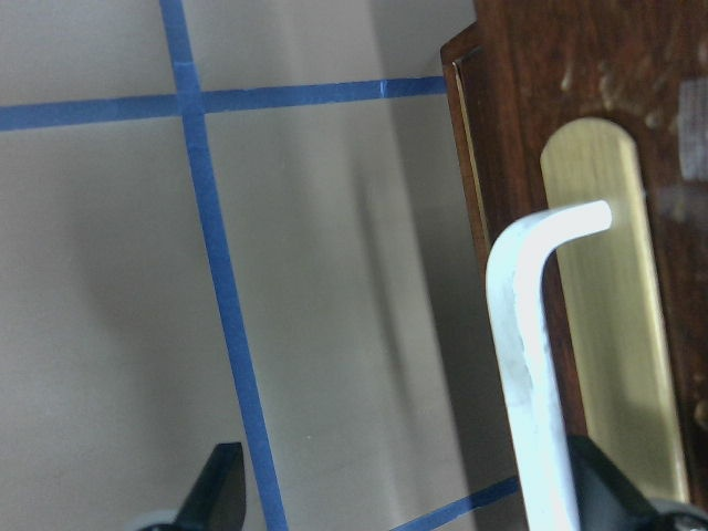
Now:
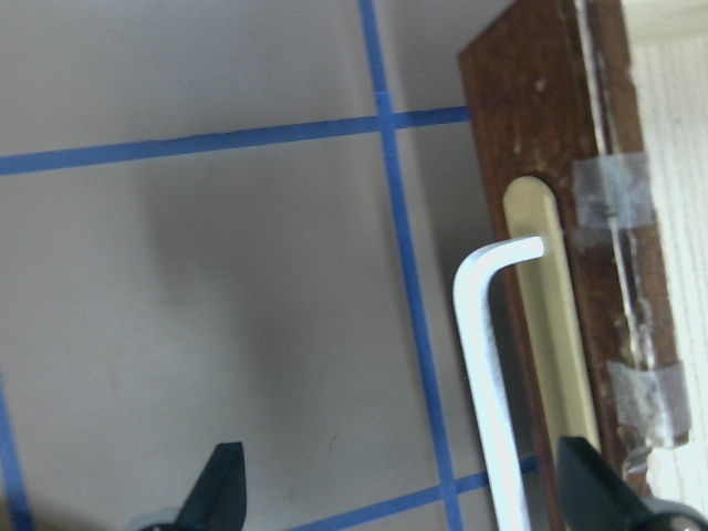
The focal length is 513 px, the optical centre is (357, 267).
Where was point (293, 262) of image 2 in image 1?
[51, 295]
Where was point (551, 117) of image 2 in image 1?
moved
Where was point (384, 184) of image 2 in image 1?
[189, 186]
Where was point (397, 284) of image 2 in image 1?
[211, 321]
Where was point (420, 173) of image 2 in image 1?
[242, 172]
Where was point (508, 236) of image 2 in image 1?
moved
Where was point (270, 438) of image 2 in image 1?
out of view
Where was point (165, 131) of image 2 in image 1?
out of view
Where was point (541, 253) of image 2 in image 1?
moved
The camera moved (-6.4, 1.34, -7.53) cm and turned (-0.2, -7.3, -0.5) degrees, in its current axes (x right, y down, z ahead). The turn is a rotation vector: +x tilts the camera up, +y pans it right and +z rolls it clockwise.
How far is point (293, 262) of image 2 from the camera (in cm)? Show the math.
In image 1: (51, 295)
Lens distortion: small
Corrected for the turn = (51, 295) rotated by (0.2, 7.3, 0.5) degrees = (134, 289)
Disparity in x = 134 - 293 = -159 px
Pixels from centre = 134 - 357 = -223 px
Depth = (focal length * move right - pixels from centre * move ahead) / disparity = (513 * (-6.4) - (-223) * (-7.53)) / (-159) = (-3283.2 - 1679.19) / (-159) = -4962.39 / (-159) = 31.2 cm
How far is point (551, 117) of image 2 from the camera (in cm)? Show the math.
In image 1: it moved, so can't triangulate
Depth ~ 16.0 cm
